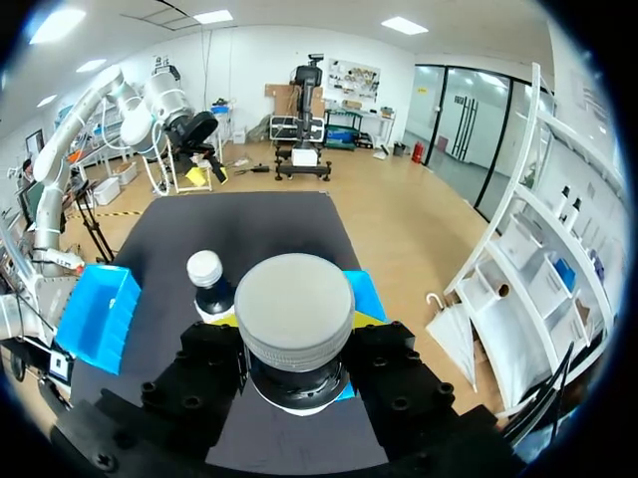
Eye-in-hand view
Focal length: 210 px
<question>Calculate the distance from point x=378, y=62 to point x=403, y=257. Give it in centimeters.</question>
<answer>Around 407.2cm, point to point.</answer>
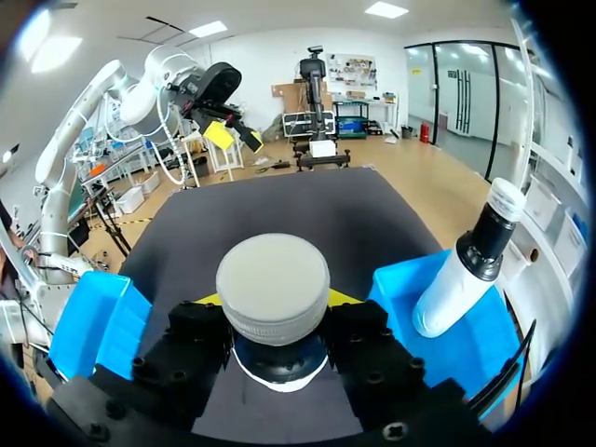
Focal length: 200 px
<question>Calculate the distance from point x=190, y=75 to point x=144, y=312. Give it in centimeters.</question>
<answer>Around 41.2cm, point to point.</answer>
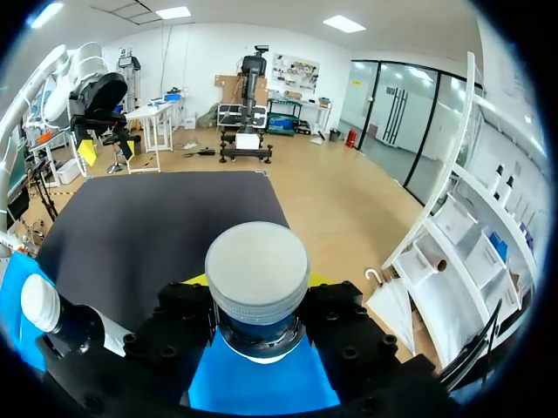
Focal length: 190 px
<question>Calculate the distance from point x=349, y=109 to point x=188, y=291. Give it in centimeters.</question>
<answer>Around 496.1cm, point to point.</answer>
